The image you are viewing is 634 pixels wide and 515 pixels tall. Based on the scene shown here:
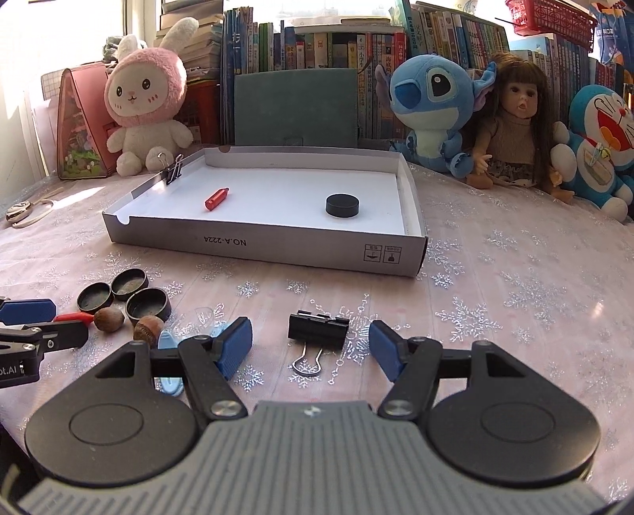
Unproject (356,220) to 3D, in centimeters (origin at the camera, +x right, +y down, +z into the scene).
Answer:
(4.2, -3.1, 28.4)

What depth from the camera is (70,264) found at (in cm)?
23.0

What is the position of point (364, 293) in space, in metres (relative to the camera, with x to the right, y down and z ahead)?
(0.036, 0.029, 0.203)

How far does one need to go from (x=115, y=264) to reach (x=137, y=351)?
203mm

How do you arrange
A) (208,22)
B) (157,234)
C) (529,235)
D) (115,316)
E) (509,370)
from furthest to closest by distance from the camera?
1. (208,22)
2. (529,235)
3. (157,234)
4. (115,316)
5. (509,370)

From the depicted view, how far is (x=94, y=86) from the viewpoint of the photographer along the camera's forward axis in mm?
408

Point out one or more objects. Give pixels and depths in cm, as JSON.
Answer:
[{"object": "black binder clip", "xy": [318, 326], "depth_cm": 16.0}, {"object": "black cap", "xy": [342, 205], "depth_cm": 28.7}, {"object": "red crayon", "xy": [217, 199], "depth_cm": 31.2}, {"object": "doll", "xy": [511, 126], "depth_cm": 36.0}, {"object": "grey cardboard tray", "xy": [270, 247], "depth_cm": 22.2}]

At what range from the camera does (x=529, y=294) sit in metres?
0.19

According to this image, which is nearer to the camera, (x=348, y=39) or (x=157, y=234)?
(x=157, y=234)

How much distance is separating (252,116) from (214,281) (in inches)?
14.33

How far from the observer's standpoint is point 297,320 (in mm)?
163

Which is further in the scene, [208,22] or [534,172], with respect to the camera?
[208,22]

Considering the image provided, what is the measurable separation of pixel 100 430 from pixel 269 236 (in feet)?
0.60

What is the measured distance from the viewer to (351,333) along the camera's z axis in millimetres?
174

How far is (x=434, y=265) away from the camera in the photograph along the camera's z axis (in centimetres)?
22.9

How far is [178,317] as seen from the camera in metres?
0.18

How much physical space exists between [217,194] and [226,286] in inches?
5.69

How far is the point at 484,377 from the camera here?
0.208ft
